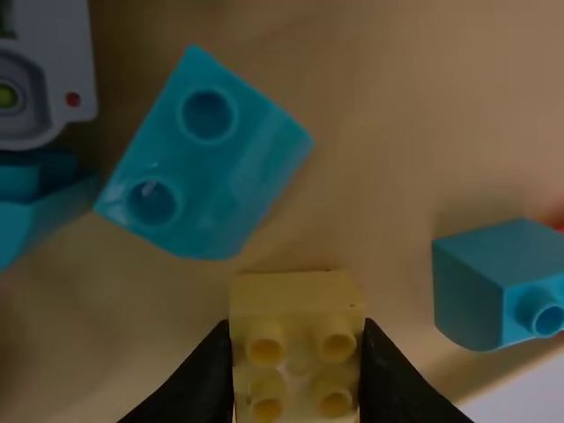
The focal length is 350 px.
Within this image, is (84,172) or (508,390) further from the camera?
(508,390)

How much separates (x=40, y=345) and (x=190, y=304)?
4.1 cm

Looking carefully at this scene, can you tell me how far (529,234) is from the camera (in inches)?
3.92

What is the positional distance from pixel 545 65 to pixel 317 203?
0.239ft

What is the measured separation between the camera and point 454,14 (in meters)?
0.086

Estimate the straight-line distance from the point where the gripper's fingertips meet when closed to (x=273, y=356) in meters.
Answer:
0.016

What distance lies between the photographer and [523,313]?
0.082 meters

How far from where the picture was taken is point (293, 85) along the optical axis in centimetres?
8.4

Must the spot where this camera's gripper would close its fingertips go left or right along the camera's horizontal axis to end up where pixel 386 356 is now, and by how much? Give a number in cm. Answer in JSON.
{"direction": "right", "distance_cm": 1.9}

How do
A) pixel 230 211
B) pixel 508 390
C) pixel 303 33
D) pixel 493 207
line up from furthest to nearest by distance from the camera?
pixel 508 390 > pixel 493 207 > pixel 303 33 > pixel 230 211

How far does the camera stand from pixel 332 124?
0.089m

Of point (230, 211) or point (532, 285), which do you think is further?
point (532, 285)

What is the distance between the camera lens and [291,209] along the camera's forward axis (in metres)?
0.094

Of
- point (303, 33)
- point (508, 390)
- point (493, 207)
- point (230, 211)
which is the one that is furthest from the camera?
point (508, 390)

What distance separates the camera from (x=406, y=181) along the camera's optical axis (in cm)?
9.7

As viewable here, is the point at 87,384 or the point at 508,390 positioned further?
the point at 508,390

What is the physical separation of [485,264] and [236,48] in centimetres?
8.3

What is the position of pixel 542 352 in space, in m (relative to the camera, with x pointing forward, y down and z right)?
(0.119, 0.048, 0.089)

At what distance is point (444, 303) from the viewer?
104 millimetres

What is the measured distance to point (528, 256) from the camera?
0.091 meters

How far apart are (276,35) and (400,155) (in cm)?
4.4

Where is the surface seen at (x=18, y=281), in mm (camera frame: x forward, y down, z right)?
(87, 17, -69)

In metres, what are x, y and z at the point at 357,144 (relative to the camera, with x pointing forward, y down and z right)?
(0.091, -0.019, 0.018)

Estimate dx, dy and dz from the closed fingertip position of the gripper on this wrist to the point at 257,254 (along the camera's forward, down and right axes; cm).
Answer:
(0.1, -2.4, -0.9)

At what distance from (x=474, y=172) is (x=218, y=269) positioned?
0.078 meters

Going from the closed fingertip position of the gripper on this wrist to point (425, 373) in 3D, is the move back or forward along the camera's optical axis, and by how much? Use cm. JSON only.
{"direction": "forward", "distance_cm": 2.3}
